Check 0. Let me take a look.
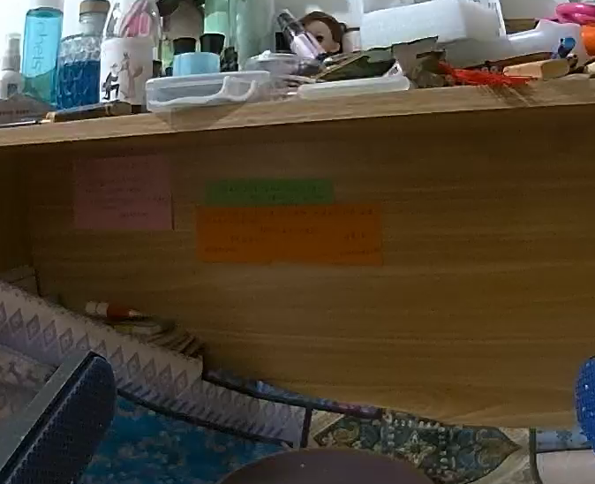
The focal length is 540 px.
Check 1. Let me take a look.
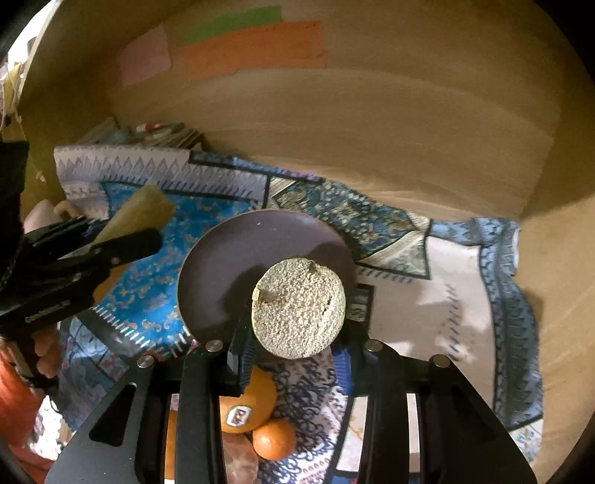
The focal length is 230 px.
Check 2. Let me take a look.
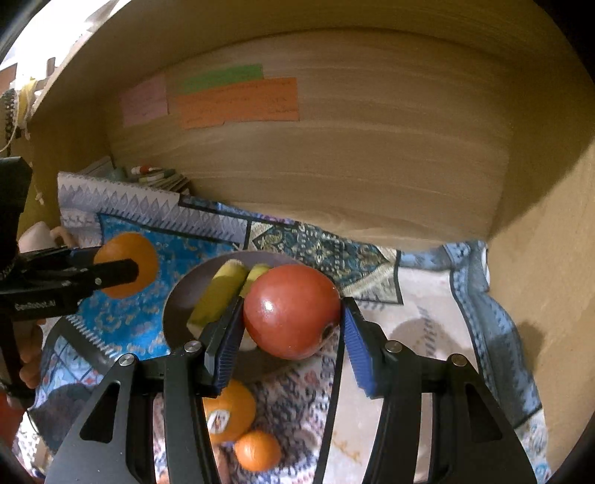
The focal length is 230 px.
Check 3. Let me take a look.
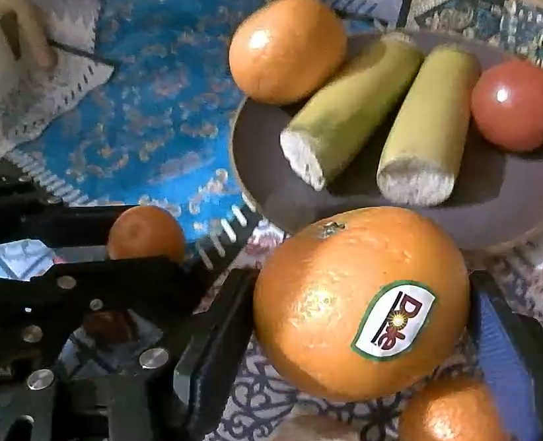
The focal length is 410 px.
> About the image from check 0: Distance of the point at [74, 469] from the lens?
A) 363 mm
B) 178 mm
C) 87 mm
C)
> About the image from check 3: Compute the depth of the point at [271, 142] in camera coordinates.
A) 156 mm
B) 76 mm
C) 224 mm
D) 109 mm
C)
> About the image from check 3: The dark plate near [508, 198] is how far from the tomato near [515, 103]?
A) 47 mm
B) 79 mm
A)
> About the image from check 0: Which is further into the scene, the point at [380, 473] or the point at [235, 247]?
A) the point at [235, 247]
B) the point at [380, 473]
A)
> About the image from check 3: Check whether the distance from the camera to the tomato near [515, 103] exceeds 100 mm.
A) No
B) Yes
B)
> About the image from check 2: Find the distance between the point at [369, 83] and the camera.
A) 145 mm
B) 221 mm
B)
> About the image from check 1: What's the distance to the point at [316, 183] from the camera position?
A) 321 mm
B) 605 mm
A)
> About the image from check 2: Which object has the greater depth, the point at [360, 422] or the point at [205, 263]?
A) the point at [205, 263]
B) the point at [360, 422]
A)
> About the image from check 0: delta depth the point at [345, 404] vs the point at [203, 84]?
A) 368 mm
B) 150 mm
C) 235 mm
C)
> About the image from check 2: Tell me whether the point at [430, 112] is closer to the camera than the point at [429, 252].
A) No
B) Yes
B)
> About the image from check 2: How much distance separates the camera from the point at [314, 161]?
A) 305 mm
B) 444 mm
A)
